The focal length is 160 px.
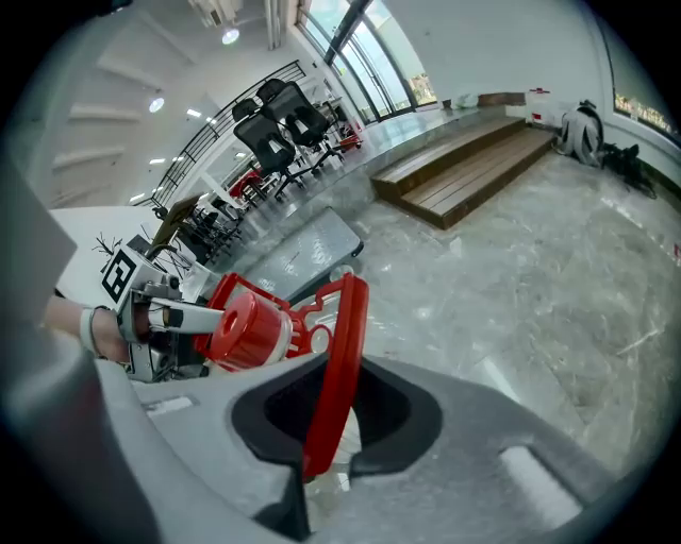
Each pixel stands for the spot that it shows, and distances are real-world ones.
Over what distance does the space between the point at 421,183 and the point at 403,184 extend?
132 millimetres

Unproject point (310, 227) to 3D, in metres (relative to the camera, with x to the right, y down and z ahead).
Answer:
(-0.216, -0.322, 1.057)

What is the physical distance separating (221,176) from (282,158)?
6.086 m

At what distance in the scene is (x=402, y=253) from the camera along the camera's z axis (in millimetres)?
749

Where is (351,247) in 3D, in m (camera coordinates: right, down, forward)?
(0.041, -0.120, 0.673)

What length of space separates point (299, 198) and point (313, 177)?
1.924 feet

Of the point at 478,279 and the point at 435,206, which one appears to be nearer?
the point at 478,279

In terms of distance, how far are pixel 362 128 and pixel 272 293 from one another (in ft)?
19.956

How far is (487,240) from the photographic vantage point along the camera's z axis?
53.2 cm

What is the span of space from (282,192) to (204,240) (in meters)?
1.377

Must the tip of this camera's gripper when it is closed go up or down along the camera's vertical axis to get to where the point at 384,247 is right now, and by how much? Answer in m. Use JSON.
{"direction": "up", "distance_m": 0.205}

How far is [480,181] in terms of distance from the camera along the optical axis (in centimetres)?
61.2

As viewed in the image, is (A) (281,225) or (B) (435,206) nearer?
(B) (435,206)

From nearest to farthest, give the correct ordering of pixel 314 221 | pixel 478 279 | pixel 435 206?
pixel 478 279
pixel 435 206
pixel 314 221

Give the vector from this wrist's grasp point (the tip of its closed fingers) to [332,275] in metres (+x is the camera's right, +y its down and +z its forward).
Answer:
(-0.039, -0.050, 0.666)

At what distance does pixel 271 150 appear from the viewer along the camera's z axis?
4.782 feet

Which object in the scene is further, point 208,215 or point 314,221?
point 208,215

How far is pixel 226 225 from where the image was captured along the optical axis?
3250 mm

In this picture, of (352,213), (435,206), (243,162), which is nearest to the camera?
(435,206)

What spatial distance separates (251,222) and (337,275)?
2.087 m

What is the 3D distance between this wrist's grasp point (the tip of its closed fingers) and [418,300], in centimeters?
55.1

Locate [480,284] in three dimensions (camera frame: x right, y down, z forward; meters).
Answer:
(0.489, 0.032, 0.465)

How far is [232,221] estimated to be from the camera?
358.0 centimetres

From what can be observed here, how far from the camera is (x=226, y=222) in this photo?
130.41 inches

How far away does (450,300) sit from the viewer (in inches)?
19.67

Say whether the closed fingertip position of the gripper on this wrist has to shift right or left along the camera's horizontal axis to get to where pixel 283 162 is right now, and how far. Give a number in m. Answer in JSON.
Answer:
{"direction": "left", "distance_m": 0.670}

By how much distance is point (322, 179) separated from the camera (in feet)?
4.493
